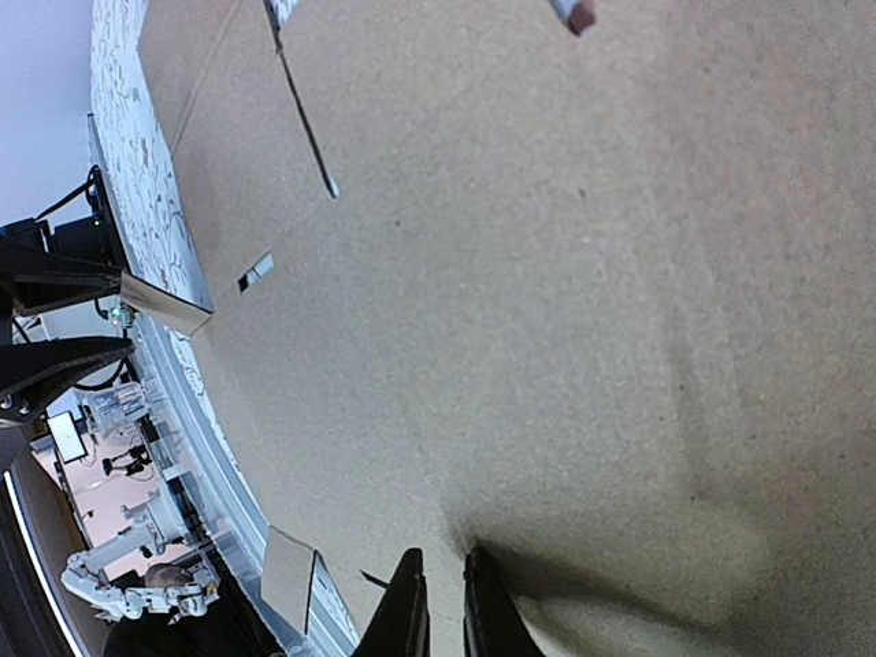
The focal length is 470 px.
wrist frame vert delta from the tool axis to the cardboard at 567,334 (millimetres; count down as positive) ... -61
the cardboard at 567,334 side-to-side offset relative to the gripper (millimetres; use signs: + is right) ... 15
